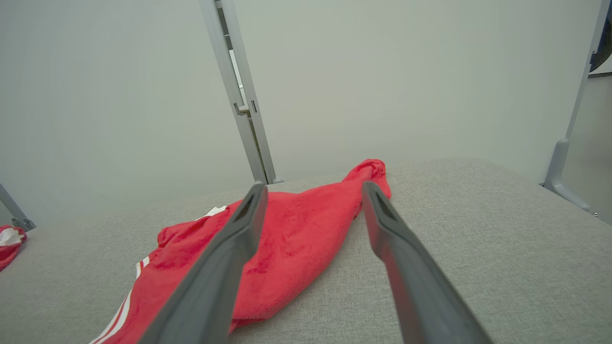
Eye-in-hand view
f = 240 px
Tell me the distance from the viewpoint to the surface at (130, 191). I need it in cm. Depth: 83.0cm.
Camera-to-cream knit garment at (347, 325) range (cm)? I can't answer that: there isn't a cream knit garment in the photo.
